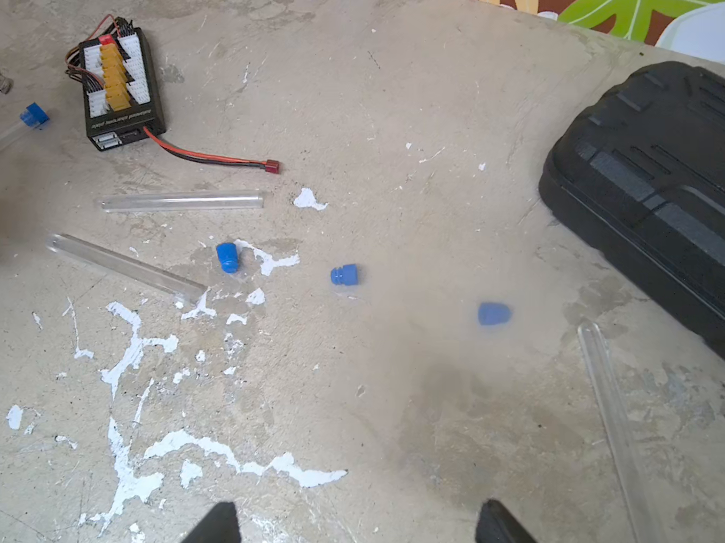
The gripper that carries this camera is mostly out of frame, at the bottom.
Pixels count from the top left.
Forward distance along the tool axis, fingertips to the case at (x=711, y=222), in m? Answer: Approx. 0.168 m
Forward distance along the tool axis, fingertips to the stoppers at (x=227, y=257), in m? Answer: Approx. 0.219 m
